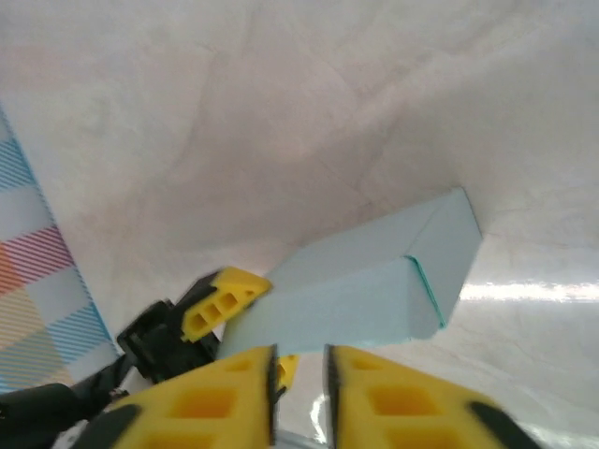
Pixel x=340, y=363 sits 7.7 cm from the camera.
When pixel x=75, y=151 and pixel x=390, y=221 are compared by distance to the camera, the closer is pixel x=390, y=221.
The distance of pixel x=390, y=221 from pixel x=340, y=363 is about 19.1 cm.
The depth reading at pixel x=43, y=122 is 56.0 cm.
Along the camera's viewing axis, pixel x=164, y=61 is 36.3 cm out.
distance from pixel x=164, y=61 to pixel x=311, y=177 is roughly 19.5 cm
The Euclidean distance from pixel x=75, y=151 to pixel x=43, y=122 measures 8.7 cm.
